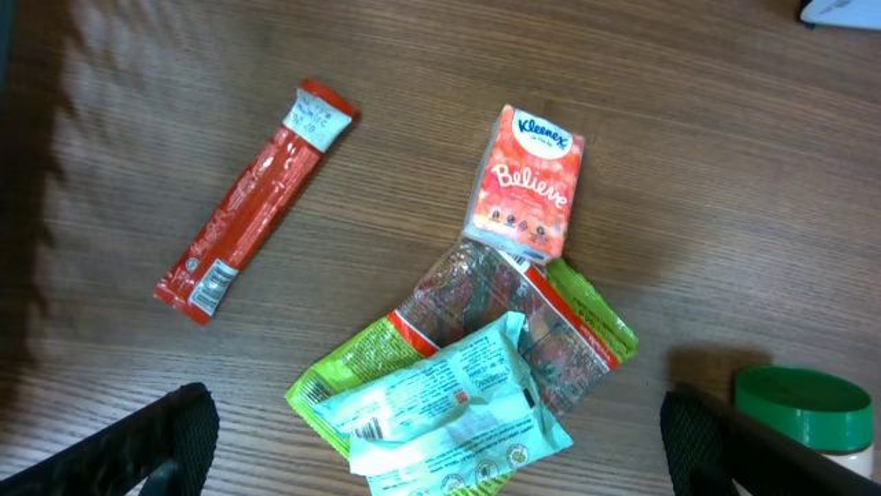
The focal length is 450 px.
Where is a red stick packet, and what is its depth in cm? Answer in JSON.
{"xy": [190, 288], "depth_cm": 25.1}
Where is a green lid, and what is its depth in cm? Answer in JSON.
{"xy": [812, 405], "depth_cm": 25.3}
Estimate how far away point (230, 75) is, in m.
0.25
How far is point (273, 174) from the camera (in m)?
0.24
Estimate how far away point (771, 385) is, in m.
0.28
